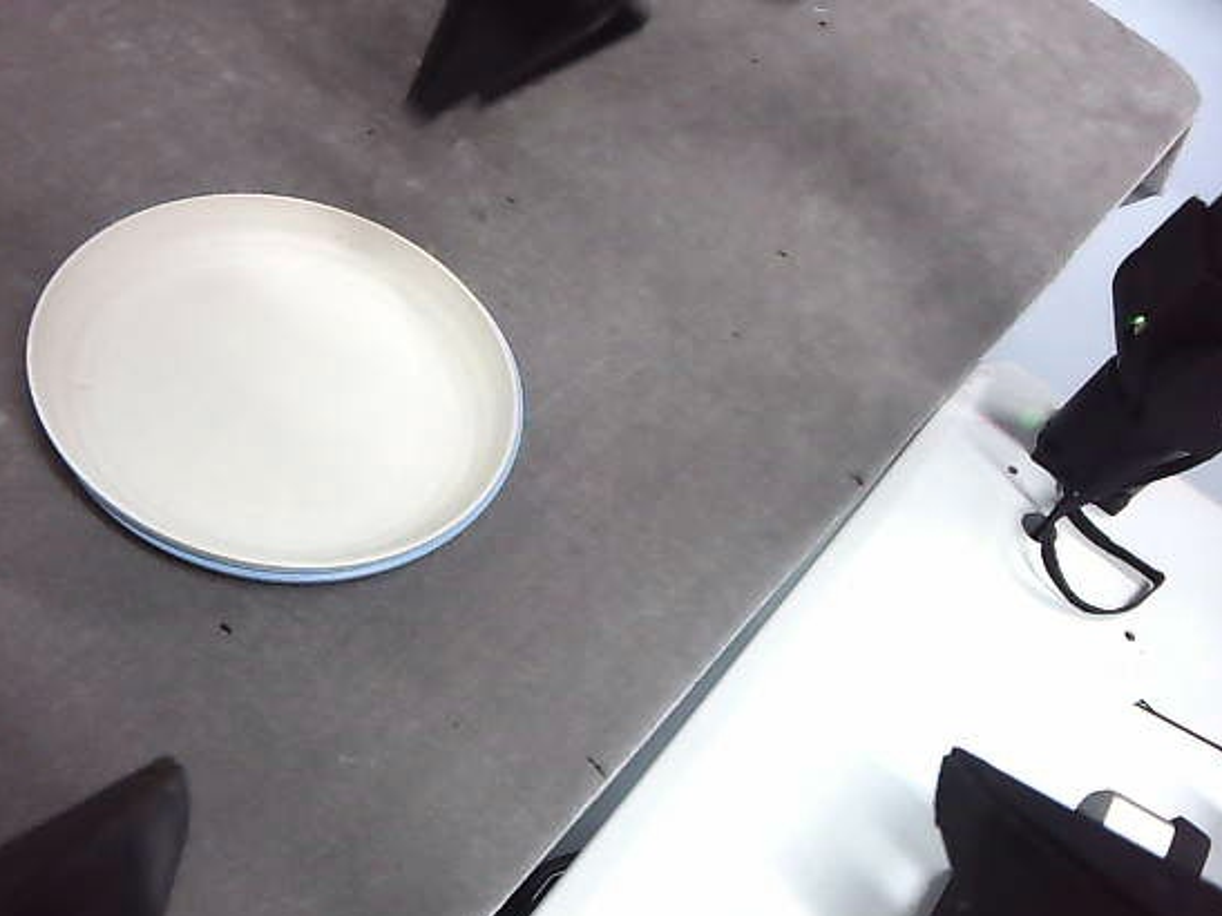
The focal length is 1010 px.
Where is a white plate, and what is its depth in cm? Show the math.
Location: (269, 380)
Endpoints: (27, 347), (518, 429)
Size in pixels = √((518 - 27)² + (429 - 347)²) = 498 px
Physical size ≈ 20.8 cm
Distance = focal length × physical size / size in pixels = 1010 × 20.8 / 498 = 42.2 cm
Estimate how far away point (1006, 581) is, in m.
0.508
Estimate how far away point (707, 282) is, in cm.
57.4
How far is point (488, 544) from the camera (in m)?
0.453
